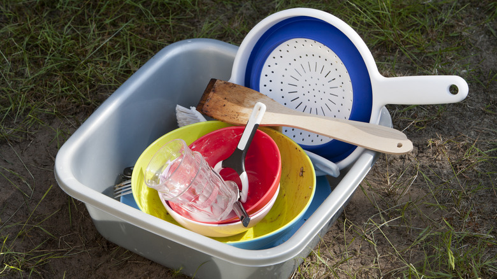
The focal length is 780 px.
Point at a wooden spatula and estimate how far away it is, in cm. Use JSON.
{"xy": [279, 114], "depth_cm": 105.8}
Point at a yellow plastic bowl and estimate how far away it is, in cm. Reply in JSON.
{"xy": [283, 204], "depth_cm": 108.4}
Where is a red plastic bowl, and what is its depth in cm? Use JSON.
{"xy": [253, 164], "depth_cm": 110.7}
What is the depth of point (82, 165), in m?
1.054
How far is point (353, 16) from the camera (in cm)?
136.6
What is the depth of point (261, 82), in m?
1.128
